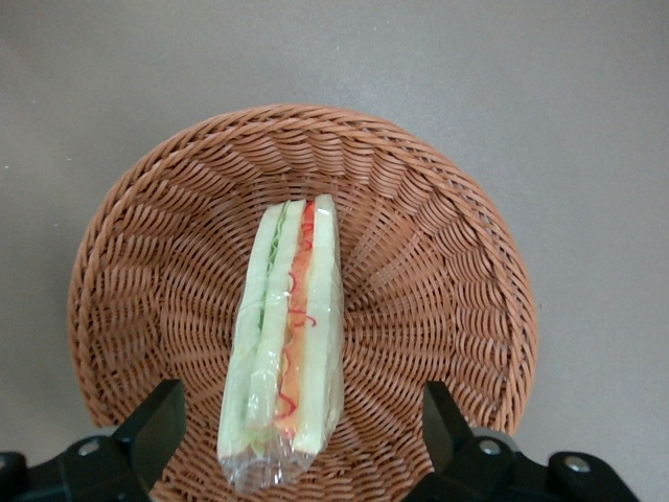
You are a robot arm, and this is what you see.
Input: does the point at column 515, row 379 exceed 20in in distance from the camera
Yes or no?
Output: No.
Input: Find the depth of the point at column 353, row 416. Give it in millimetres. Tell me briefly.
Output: The point at column 353, row 416 sits 303mm from the camera.
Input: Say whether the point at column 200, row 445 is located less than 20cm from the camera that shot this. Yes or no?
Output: No.
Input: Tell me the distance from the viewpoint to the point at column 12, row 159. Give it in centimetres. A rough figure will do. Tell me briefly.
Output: Along the camera's viewing axis, the point at column 12, row 159 is 30cm out.
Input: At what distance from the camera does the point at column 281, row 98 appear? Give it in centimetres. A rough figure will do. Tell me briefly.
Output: The point at column 281, row 98 appears at a camera distance of 28cm.
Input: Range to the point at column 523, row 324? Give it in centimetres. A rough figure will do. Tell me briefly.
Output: Relative to the camera, the point at column 523, row 324 sits at a depth of 24cm.
